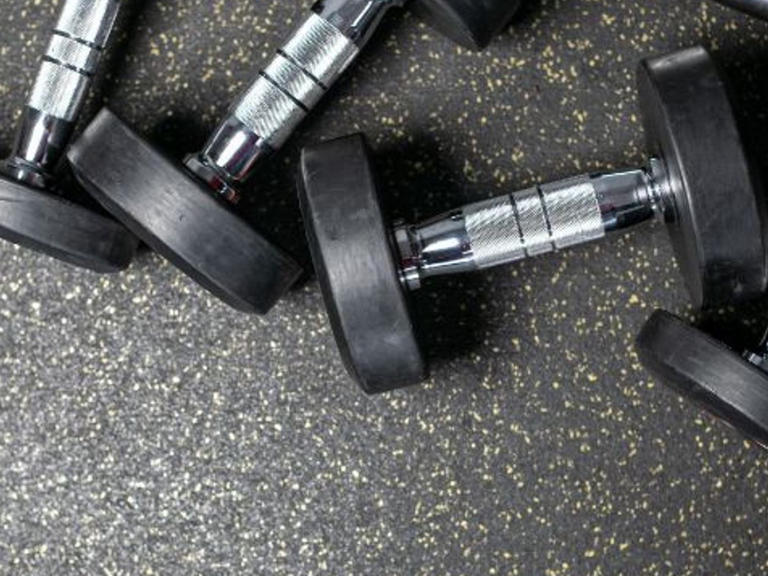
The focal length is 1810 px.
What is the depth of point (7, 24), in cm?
100.7
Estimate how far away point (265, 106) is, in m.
0.95
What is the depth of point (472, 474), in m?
1.01
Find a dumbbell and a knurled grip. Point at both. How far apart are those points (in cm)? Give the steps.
Dumbbell: at (538, 221), depth: about 94.5 cm
Knurled grip: at (533, 222), depth: about 94.5 cm
Gap in the image plane: about 0.3 cm
Depth gap = 94.5 - 94.5 = 0.0 cm
Straight-line distance = sqrt(gap in the image plane^2 + depth gap^2) = sqrt(0.3^2 + 0.0^2) = 0.3 cm
